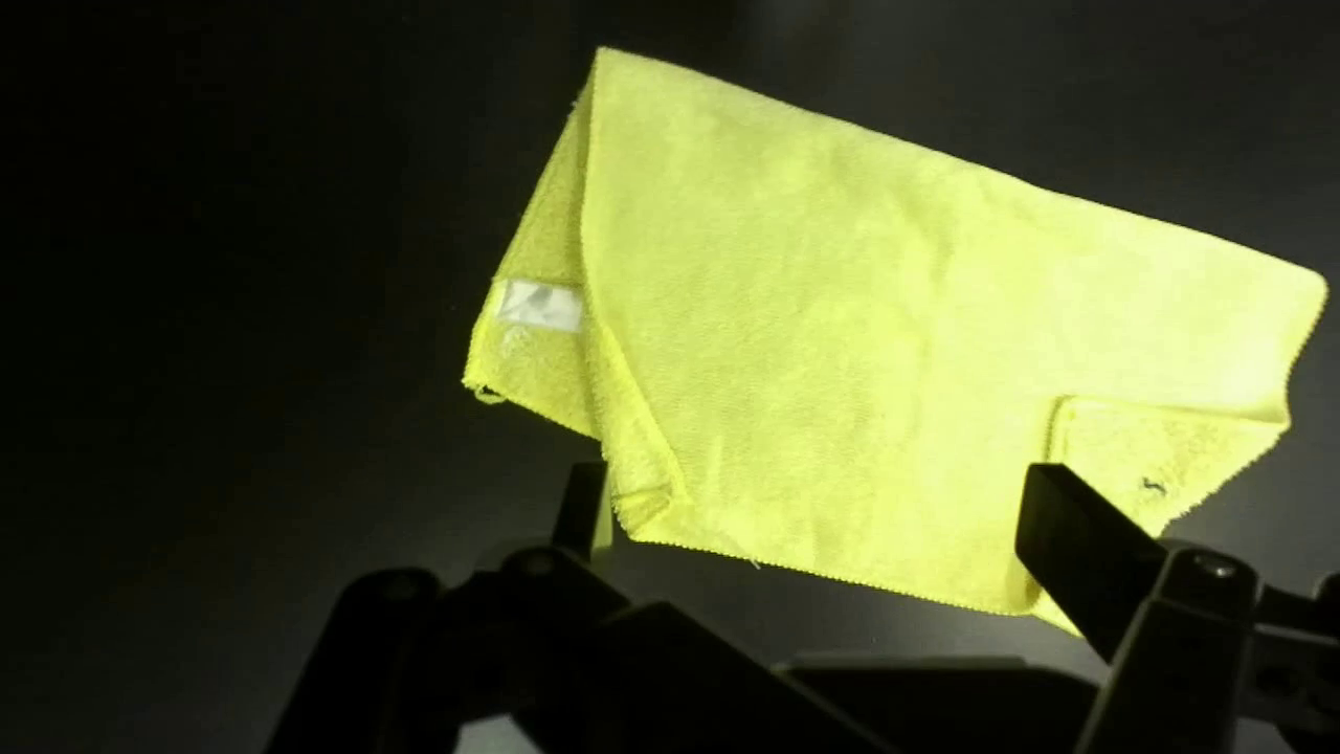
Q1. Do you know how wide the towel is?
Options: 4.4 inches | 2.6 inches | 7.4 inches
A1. 7.4 inches

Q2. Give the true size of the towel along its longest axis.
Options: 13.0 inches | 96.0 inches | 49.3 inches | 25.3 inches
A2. 13.0 inches

